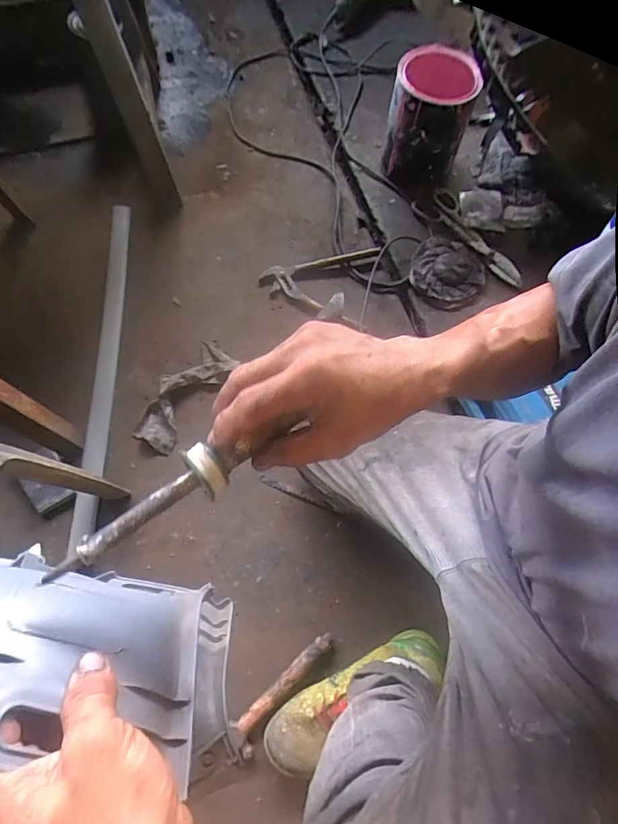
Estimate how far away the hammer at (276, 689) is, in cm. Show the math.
Edges: (328, 633), (239, 752)
Physical size across the view ≈ 21.6 cm
Apparent size = √((328 − 239)² + (752 − 633)²) = 149 px
Focal length ≈ 480 px
Distance from the camera = focal length × physical size / apparent size = 480 × 21.6 / 149 = 69.6 cm
